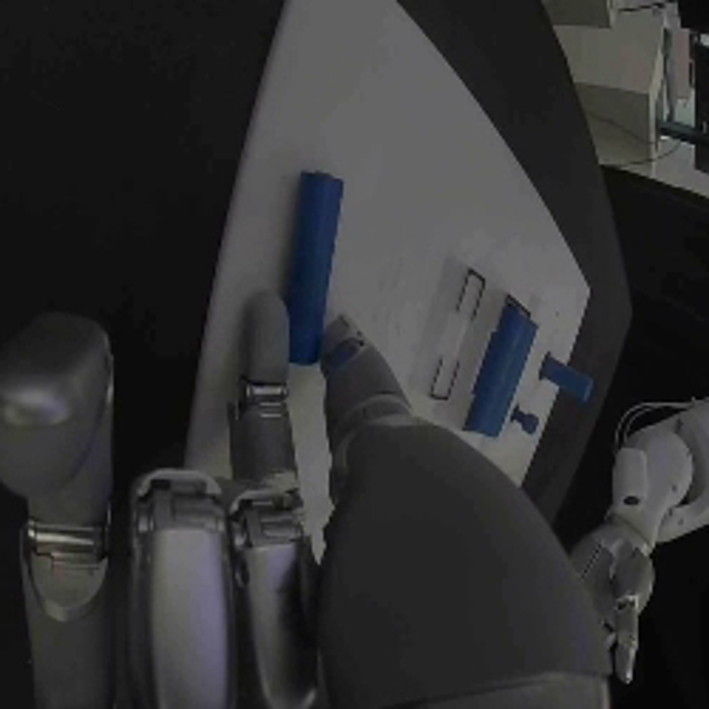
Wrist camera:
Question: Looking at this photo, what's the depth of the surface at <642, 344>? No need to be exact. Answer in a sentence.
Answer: The camera is separated from the surface at <642, 344> by 40 inches.

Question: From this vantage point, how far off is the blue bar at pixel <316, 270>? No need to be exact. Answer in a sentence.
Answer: The blue bar at pixel <316, 270> appears at a camera distance of 5 inches.

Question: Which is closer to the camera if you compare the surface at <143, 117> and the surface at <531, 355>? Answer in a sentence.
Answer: Looking at the surface at <143, 117> and the surface at <531, 355>, what sits nearer the lens is the surface at <143, 117>.

